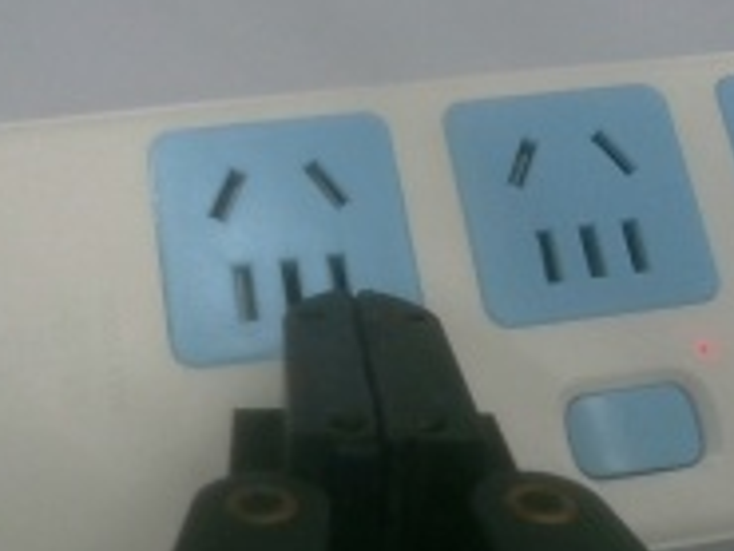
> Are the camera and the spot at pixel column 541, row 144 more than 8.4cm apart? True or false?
true
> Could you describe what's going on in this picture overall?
A black gripper reaches in from the bottom of the view, its jaws closed together in front of a pale power strip. The strip has blue socket panels, a blue button and a small red light, with a plain greyish surface behind it. The picture is a bit blurry.
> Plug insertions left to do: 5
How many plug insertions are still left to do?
There are 5 plug insertions left to do.
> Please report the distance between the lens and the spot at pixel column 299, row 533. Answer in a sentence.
The distance from the camera to the spot at pixel column 299, row 533 is 6.7cm.
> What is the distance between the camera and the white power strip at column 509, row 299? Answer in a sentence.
The photo places the white power strip at column 509, row 299 at a depth of 11.9cm.
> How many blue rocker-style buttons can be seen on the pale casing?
Just one.
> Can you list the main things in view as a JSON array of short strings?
["power strip", "blue socket panels", "blue button", "red indicator light", "black gripper"]
